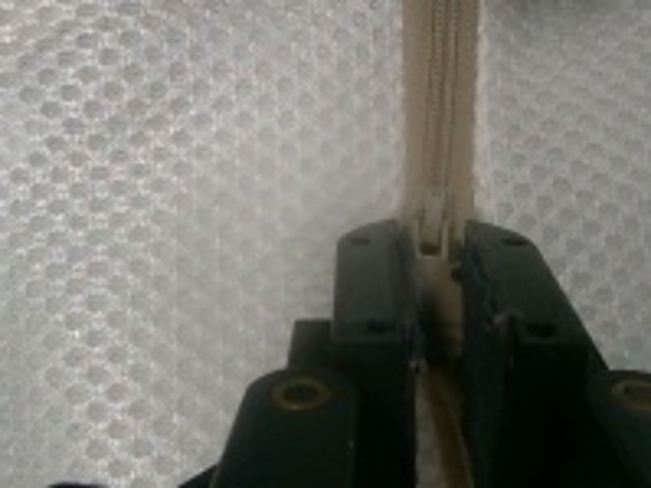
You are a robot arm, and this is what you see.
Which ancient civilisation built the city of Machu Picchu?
Machu Picchu was built by the Inca civilisation in the fifteenth century.
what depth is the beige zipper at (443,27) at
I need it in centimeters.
12.1 cm
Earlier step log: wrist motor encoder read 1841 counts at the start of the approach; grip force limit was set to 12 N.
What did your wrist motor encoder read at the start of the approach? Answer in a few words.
1841 counts
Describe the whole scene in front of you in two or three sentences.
My dark gripper jaws reach in from the bottom of the view, on either side of a beige zipper. The zipper runs up to the top of the view, with its slider near the tips of the jaws. Whitish mesh-like material with a pattern of small holes lies on both sides of it.
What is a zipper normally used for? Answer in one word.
Fastening
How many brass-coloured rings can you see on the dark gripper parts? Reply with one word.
Two
